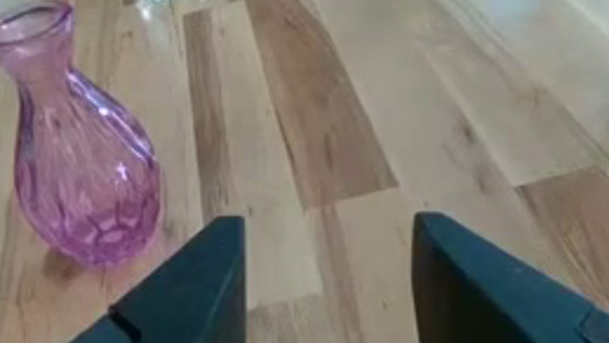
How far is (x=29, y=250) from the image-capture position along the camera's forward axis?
35.1 cm

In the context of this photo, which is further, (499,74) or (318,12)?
(318,12)

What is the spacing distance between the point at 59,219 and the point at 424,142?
169mm

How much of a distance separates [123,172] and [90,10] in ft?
0.955

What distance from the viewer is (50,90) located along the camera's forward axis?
28.7 cm

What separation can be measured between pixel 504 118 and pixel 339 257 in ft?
0.371

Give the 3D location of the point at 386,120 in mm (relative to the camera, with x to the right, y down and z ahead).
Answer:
(40, -26, 382)

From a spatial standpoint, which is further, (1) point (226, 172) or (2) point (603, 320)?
(1) point (226, 172)

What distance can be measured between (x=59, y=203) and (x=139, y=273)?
48 mm

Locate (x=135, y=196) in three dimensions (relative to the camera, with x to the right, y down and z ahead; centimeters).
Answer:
(-7.0, 1.0, 31.4)

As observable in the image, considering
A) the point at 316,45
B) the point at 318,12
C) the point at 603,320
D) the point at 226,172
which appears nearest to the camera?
the point at 603,320

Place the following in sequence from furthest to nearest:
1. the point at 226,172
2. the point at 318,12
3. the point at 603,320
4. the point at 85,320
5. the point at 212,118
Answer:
the point at 318,12 > the point at 212,118 > the point at 226,172 > the point at 85,320 > the point at 603,320

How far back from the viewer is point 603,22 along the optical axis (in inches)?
16.42

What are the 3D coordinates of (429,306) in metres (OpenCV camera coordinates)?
(0.015, 0.016, 0.096)

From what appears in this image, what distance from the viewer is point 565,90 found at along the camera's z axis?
37.6 centimetres

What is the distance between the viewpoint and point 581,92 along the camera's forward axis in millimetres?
371

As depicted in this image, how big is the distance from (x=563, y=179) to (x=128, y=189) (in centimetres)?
18.1

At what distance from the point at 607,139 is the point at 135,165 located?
8.08 inches

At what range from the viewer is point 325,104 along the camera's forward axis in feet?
1.321

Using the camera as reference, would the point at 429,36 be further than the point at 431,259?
Yes

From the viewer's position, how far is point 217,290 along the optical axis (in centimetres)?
8.0

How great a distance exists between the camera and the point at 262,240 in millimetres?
330

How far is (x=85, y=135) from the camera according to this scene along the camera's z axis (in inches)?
11.79
